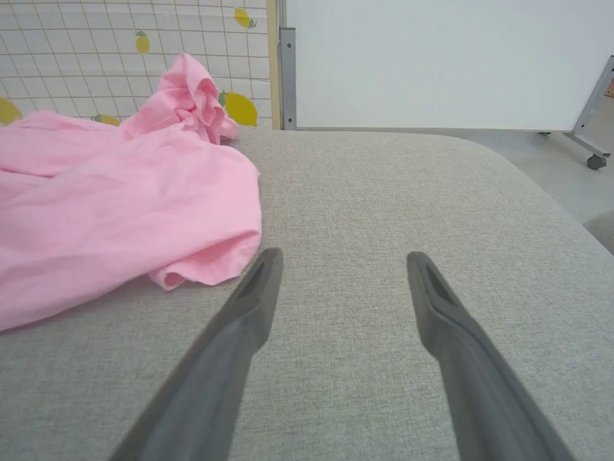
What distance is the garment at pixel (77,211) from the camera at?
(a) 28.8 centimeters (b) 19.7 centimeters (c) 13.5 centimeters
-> (b) 19.7 centimeters
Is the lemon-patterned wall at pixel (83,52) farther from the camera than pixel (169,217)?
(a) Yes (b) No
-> (a) Yes
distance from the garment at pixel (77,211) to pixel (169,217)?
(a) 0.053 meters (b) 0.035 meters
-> (a) 0.053 meters
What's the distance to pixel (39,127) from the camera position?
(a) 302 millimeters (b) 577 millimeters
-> (a) 302 millimeters
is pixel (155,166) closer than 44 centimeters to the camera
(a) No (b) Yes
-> (b) Yes
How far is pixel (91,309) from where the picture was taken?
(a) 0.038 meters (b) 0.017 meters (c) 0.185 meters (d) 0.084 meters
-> (c) 0.185 meters
